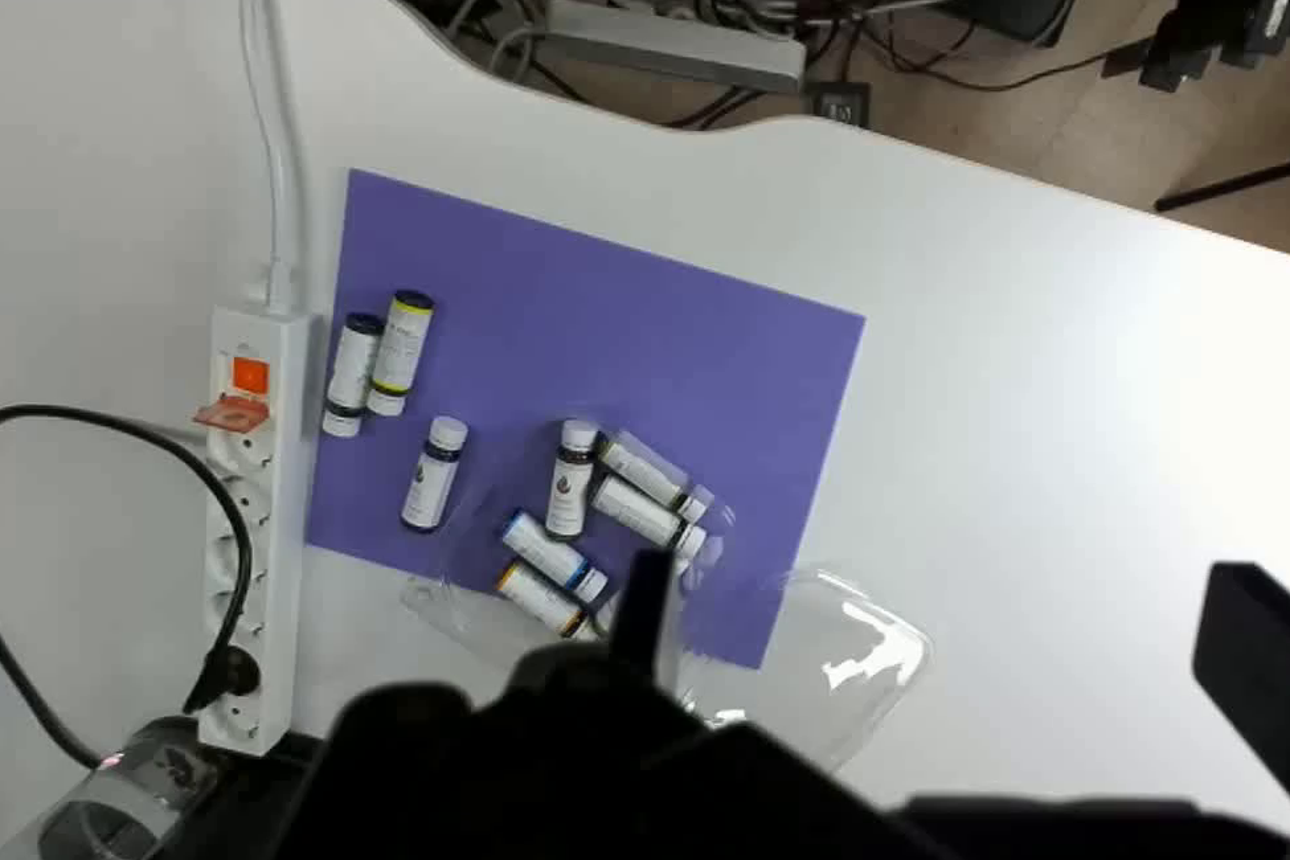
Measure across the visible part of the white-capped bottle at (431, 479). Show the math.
Actual size ≈ 8.0 cm
Edge pixels: (416, 529), (452, 417)
Apparent size = √((452 - 416)² + (529 - 417)²) = 118 px
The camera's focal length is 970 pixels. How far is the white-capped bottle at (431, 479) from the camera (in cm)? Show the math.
Depth = focal length × actual size / apparent size = 970 × 8.0 / 118 = 65.8 cm
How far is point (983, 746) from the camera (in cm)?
69.2
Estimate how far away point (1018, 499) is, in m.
0.628
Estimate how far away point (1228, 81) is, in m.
1.497
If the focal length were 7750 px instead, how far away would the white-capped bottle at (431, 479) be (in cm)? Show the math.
Depth = focal length × actual size / apparent size = 7750 × 8.0 / 118 = 525.4 cm
